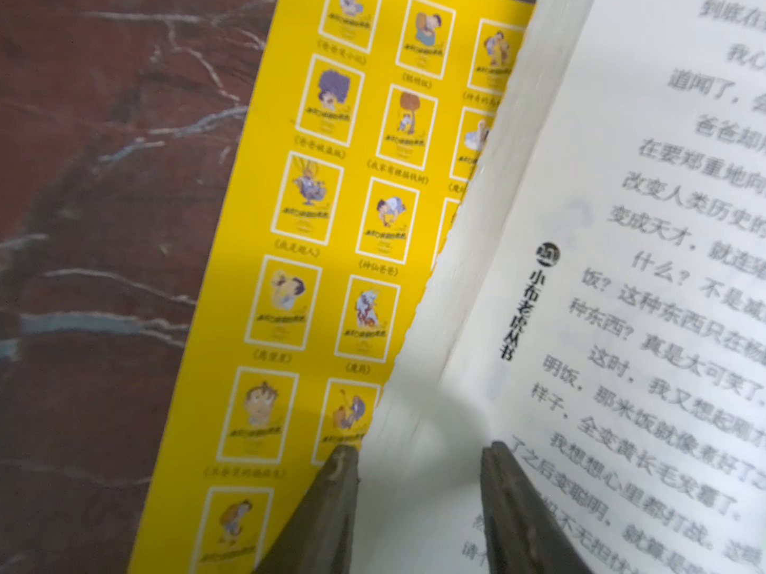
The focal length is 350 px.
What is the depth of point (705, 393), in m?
0.077
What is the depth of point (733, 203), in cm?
7.8
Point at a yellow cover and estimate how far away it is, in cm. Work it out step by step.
Pixel: (296, 215)
Endpoints: (212, 249), (416, 305)
Span in the image = √((416 - 212)² + (305 - 249)²) = 212 px
Physical span ≈ 5.6 cm
Distance from the camera = focal length × physical span / span in the image = 350 × 5.6 / 212 = 9.2 cm
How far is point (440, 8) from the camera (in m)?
0.113
